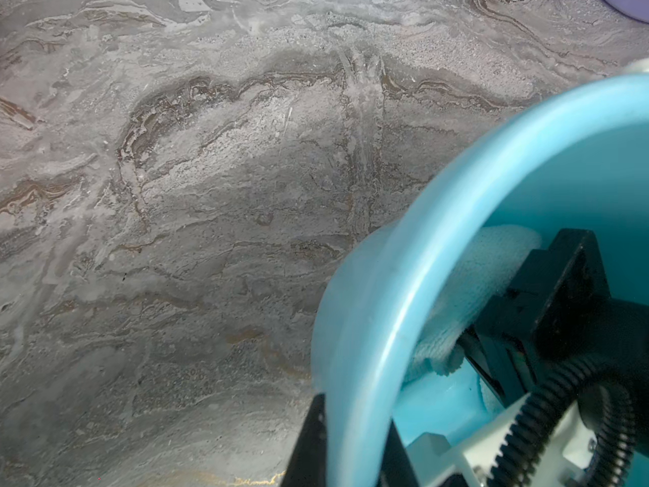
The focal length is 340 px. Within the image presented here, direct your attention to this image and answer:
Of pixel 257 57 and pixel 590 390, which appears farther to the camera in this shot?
pixel 257 57

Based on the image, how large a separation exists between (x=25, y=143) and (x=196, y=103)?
0.132 meters

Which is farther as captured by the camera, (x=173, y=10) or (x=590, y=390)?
(x=173, y=10)

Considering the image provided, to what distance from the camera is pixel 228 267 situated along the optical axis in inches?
10.48

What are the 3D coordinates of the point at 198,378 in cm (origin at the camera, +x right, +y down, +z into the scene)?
(-8.7, 8.7, 25.2)

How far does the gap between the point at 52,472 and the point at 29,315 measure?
0.099 meters

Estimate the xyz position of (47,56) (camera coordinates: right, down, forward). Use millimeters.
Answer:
(-226, -144, 292)

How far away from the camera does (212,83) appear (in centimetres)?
29.0

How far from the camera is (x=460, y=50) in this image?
1.007 ft

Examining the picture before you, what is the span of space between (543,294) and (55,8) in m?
0.408

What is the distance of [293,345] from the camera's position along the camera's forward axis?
0.254 meters

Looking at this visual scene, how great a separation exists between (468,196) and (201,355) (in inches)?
9.31

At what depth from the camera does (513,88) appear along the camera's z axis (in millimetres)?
303

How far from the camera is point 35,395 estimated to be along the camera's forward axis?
0.840 feet

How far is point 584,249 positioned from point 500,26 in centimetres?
28.9

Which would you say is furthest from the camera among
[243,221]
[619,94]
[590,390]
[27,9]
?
[27,9]

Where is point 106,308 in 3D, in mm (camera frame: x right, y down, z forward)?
(-155, 43, 263)

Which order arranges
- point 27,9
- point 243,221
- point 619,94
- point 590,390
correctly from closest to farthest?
point 619,94
point 590,390
point 243,221
point 27,9

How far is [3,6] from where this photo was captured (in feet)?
0.991

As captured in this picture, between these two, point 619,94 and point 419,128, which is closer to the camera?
point 619,94

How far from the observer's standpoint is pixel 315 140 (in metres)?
0.288

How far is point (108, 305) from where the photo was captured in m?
0.263

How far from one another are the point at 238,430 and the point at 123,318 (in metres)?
0.112
